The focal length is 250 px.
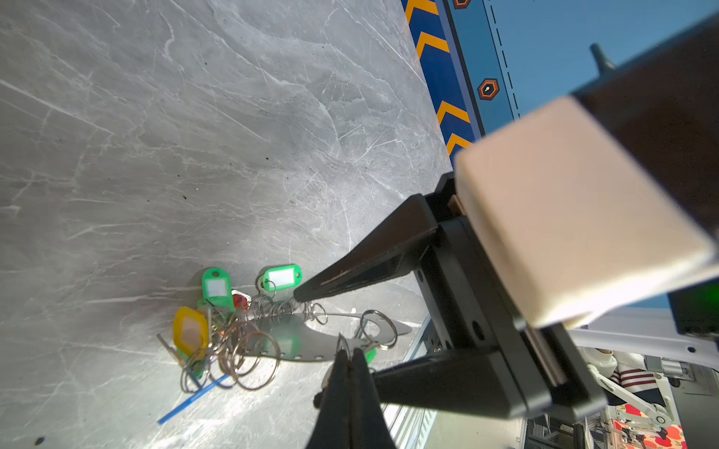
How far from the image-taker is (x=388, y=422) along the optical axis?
35.1 centimetres

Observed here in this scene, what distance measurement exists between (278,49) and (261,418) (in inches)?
14.87

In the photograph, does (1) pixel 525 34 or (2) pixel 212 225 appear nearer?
(2) pixel 212 225

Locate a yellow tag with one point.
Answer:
[190, 330]

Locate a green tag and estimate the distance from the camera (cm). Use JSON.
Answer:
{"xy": [215, 285], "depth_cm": 21.8}

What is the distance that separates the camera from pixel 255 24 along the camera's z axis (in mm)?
291

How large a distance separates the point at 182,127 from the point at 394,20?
1.676 ft

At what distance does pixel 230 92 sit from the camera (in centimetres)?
25.9

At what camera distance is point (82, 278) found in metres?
0.17

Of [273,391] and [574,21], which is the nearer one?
[273,391]

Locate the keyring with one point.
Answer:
(343, 346)

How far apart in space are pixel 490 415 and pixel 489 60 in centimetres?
68.5

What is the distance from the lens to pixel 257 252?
0.836ft

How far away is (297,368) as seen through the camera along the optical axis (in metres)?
0.27

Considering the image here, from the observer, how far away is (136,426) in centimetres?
17.7

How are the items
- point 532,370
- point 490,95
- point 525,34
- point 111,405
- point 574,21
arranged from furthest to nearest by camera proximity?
point 490,95
point 525,34
point 574,21
point 111,405
point 532,370

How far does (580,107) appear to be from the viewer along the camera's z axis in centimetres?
4.1

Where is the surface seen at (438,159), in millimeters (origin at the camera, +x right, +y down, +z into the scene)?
(207, -131, 590)

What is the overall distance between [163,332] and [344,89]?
35.7 cm

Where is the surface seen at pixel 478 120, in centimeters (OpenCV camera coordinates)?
(31.9, -23.2, 62.9)
